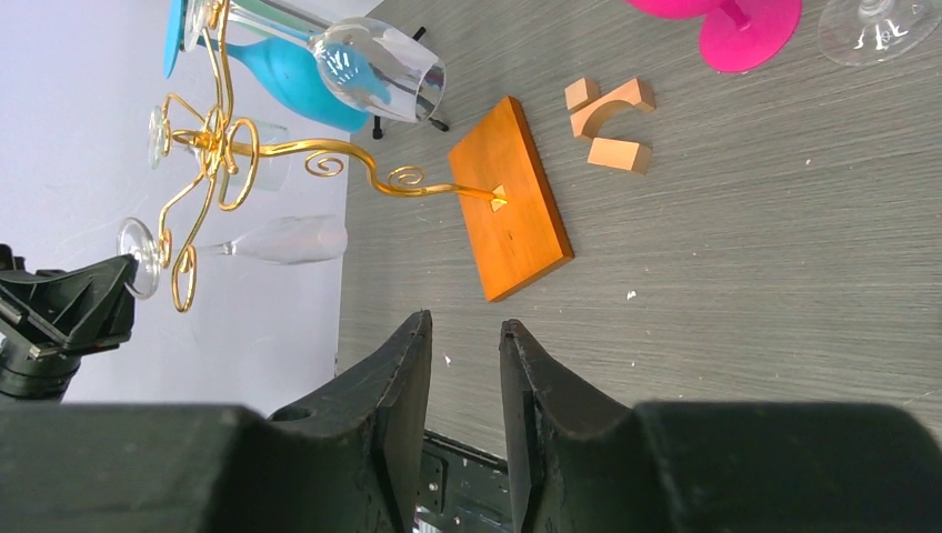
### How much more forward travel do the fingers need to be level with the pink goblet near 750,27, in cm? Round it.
I'd say 31 cm.

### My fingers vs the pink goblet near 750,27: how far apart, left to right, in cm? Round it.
I'd say 22 cm right.

